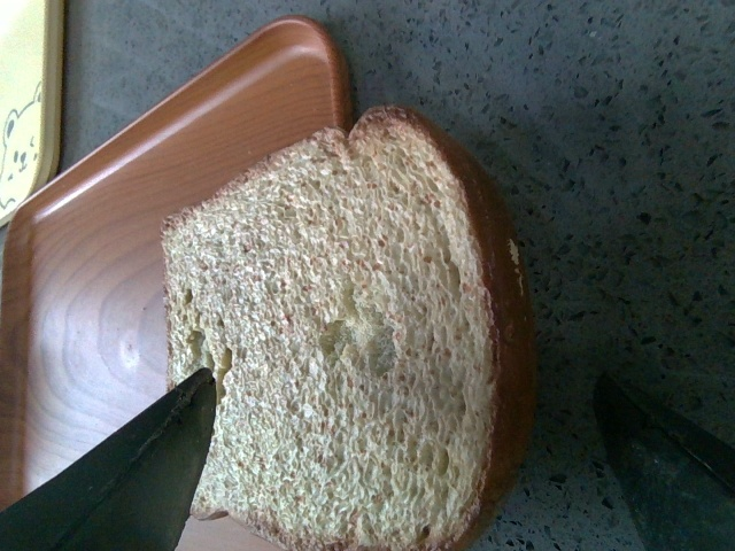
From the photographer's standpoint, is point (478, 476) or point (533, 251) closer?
point (478, 476)

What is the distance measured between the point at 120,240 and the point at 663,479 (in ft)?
0.83

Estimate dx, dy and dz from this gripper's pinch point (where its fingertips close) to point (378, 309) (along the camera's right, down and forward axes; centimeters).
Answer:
(-0.5, -1.6, 0.3)

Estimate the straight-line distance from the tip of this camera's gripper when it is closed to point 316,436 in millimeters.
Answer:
28

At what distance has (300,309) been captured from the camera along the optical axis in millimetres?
118

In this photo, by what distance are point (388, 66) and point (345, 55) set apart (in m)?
0.02

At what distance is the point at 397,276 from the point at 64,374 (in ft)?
0.82

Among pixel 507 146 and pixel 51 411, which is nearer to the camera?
pixel 507 146

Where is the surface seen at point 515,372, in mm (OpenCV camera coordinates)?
(27, 17, 85)

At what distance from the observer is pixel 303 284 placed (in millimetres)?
118

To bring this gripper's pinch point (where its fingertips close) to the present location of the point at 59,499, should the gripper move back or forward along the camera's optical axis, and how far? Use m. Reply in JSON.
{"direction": "back", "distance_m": 0.038}

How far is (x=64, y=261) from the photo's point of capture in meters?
0.28

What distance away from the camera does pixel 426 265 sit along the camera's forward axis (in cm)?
9.5

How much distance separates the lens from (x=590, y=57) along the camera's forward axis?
11.7 cm

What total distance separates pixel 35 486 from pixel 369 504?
0.27 meters

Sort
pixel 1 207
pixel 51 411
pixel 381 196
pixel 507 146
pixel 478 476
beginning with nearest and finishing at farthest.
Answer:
pixel 478 476 < pixel 381 196 < pixel 507 146 < pixel 51 411 < pixel 1 207

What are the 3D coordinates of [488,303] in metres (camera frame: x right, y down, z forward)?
(0.022, 0.004, 0.085)

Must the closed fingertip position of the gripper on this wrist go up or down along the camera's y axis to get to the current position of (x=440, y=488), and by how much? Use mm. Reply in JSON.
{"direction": "down", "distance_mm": 18}

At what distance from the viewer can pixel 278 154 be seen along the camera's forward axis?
130 millimetres

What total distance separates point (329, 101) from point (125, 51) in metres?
0.17

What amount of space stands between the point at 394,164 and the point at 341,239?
2.2 centimetres

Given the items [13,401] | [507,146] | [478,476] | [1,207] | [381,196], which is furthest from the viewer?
[1,207]

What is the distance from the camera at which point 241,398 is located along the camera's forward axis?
131mm

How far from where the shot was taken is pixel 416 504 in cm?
9.3

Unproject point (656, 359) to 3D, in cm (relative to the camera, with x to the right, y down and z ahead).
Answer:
(6.6, 1.8, 10.3)

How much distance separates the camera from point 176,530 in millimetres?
84

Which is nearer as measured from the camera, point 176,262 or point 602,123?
point 602,123
